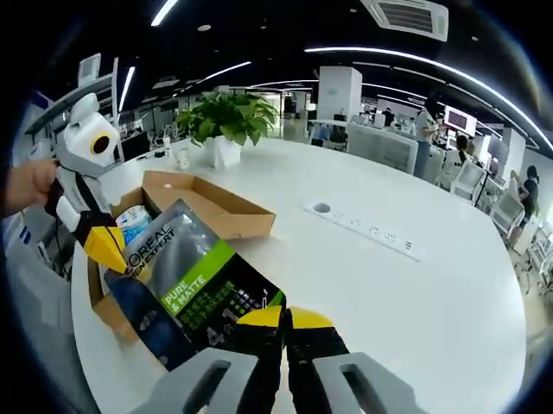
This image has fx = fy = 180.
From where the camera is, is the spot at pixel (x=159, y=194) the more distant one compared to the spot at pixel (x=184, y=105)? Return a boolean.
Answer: False
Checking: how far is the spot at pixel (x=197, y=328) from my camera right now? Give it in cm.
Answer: The image puts the spot at pixel (x=197, y=328) at a depth of 10.7 centimeters.
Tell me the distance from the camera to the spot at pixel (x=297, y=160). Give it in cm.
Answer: The estimated depth of the spot at pixel (x=297, y=160) from the camera is 71.9 centimeters.
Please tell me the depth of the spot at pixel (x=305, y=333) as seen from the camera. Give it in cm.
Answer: The estimated depth of the spot at pixel (x=305, y=333) from the camera is 7.2 centimeters.
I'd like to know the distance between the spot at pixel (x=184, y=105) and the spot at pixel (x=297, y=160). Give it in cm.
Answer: The real-world distance between the spot at pixel (x=184, y=105) and the spot at pixel (x=297, y=160) is approximately 650.0 centimeters.
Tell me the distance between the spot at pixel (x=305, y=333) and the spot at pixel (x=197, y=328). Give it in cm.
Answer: The vector from the spot at pixel (x=305, y=333) to the spot at pixel (x=197, y=328) has a length of 8.7 centimeters.
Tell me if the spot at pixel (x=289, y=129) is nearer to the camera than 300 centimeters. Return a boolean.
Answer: False
